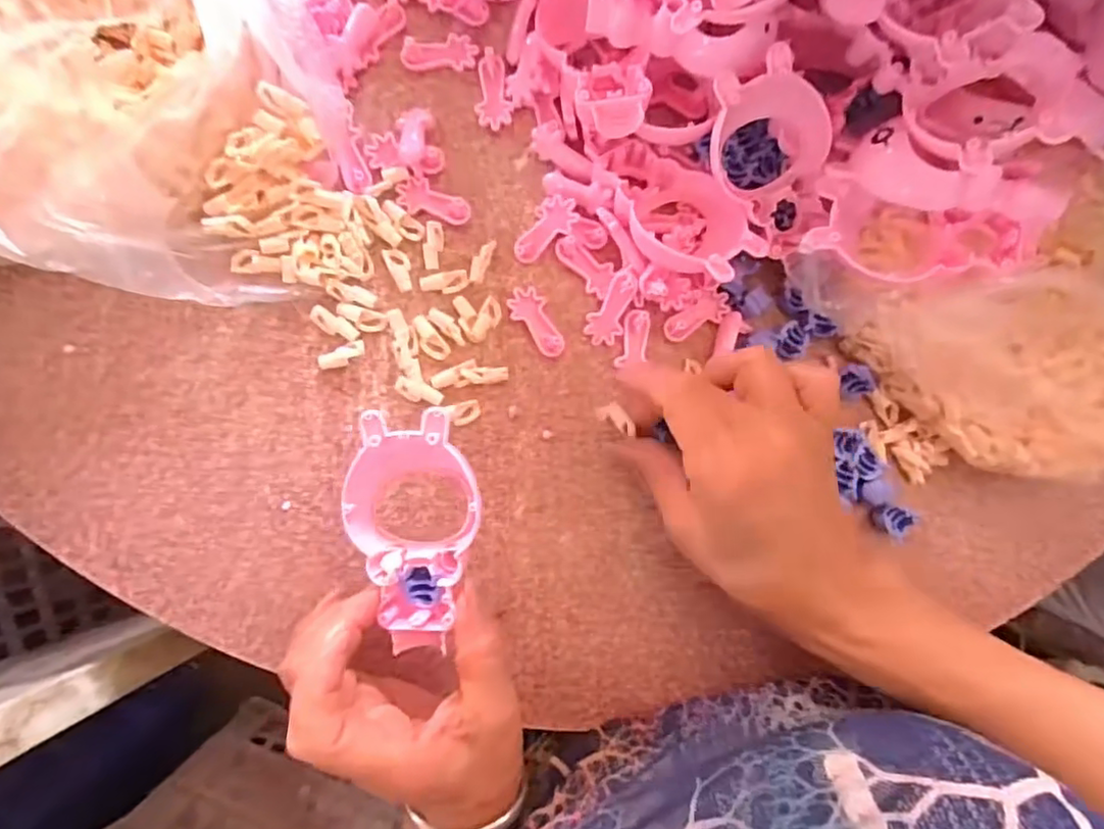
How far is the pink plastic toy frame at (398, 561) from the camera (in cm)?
26.8
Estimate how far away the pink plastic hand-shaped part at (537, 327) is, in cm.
32.8
